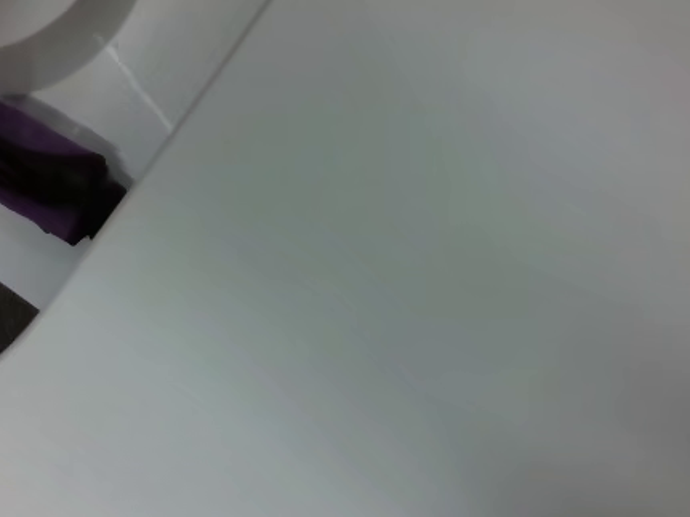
the spot at pixel <45, 229> camera depth: 644 mm
the spot at pixel <335, 367> depth value: 188 mm
depth of the spot at pixel <364, 125>: 191 mm
